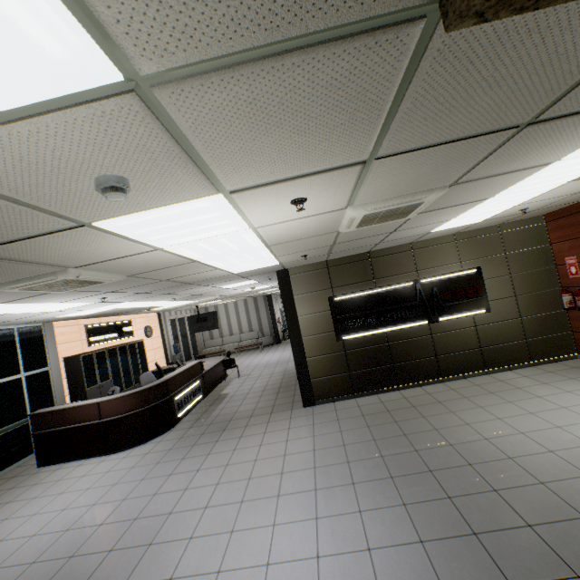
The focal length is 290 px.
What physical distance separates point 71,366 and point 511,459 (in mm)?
10386

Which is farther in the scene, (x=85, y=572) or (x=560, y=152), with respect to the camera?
(x=85, y=572)

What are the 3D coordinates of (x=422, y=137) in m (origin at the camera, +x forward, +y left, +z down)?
(1.74, -0.80, -0.92)

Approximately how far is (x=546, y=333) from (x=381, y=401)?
4.05 metres

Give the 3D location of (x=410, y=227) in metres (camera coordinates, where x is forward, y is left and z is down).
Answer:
(4.78, -1.98, -1.02)

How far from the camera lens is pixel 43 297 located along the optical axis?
440cm

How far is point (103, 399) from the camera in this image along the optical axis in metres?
6.40

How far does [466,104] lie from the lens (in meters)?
1.49

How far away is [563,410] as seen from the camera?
4.51 m

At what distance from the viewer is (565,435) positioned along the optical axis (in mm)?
3889

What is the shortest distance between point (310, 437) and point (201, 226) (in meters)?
4.39

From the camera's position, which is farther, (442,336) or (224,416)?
(224,416)

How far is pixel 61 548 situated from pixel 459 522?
4.74 meters

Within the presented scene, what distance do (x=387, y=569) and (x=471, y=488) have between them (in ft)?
4.71

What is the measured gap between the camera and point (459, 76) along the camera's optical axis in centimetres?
126

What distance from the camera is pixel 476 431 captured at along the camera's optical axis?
4395 mm

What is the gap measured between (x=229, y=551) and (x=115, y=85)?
408 centimetres

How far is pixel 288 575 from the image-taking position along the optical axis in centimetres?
270

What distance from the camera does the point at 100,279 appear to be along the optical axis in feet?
12.0

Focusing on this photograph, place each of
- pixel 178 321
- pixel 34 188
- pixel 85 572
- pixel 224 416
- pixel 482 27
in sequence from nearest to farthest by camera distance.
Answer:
1. pixel 482 27
2. pixel 34 188
3. pixel 85 572
4. pixel 224 416
5. pixel 178 321

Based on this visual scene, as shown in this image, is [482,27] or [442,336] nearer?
[482,27]

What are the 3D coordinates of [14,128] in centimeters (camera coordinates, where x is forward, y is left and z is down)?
(105, 100, -59)

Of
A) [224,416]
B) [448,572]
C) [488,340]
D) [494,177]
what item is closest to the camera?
[448,572]
